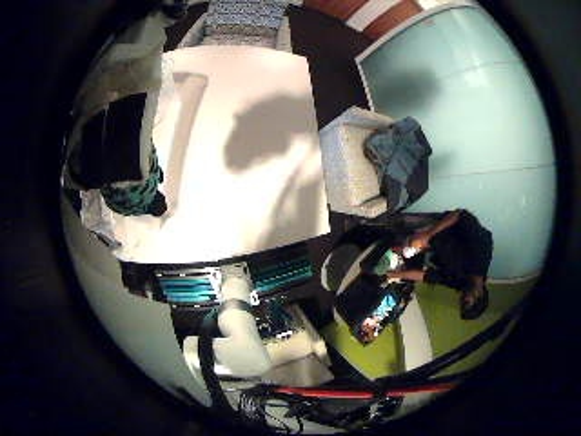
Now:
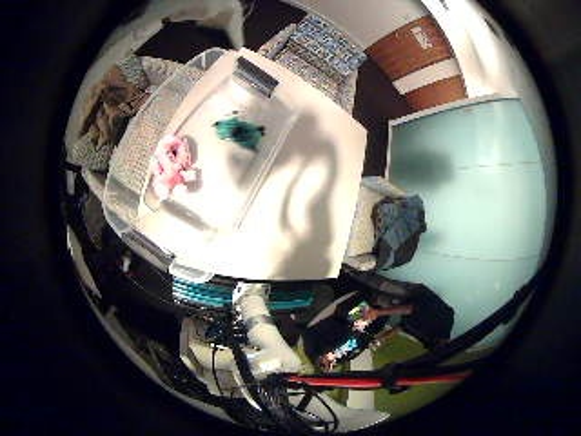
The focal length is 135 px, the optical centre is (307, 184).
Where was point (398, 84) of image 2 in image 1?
[352, 23]
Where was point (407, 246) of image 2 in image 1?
[417, 174]
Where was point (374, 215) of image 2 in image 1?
[367, 152]
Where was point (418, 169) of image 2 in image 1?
[402, 94]
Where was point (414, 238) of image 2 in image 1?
[423, 164]
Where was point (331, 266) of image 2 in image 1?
[316, 222]
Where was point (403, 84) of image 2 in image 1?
[358, 21]
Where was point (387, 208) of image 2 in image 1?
[379, 140]
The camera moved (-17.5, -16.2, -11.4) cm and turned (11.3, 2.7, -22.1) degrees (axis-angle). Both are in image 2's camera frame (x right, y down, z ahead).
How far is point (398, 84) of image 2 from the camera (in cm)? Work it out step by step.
Same point in image 1: (352, 23)
Lens distortion: too large to triangulate
Estimated depth ~ 302.1 cm
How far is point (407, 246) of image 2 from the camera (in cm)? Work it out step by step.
Same point in image 1: (417, 174)
Lens distortion: too large to triangulate
Estimated depth ~ 110.4 cm
